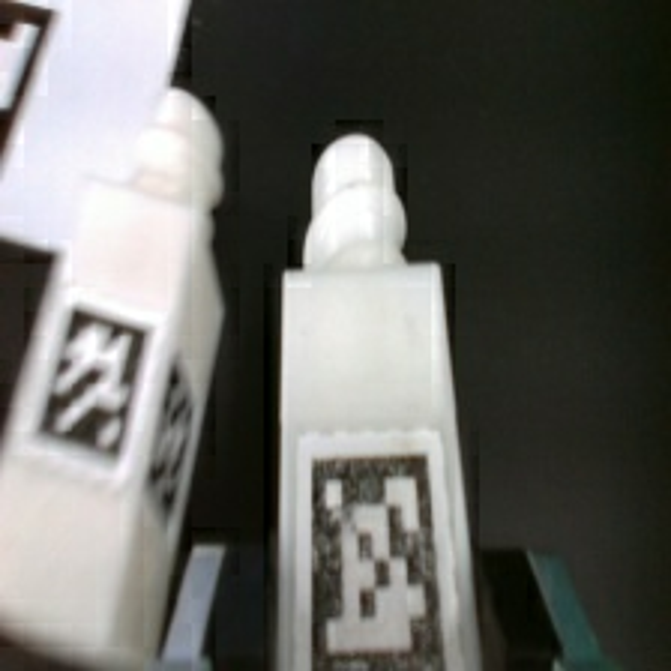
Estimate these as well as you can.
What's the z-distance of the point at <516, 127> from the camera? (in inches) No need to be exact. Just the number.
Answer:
7
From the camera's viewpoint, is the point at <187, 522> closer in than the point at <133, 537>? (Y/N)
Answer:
N
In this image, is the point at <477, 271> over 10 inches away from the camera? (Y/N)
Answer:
N
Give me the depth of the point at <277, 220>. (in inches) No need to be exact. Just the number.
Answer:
6
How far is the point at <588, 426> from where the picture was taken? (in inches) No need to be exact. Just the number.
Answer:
6
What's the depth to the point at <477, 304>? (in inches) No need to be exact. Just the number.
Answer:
6
